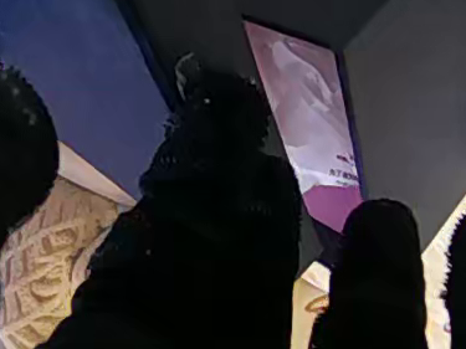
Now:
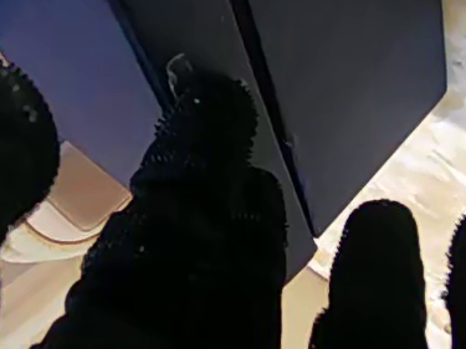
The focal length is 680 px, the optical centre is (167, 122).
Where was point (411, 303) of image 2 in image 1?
on the gripper
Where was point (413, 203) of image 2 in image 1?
out of view
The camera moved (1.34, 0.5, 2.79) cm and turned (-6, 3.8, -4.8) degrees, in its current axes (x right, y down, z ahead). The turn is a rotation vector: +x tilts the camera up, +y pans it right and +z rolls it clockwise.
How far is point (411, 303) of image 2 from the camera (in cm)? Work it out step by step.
Same point in image 1: it moves with the camera, so can't triangulate
Depth ≈ 13.1 cm
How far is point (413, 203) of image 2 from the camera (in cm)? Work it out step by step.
Same point in image 1: out of view, so can't triangulate
Depth ≈ 30.8 cm
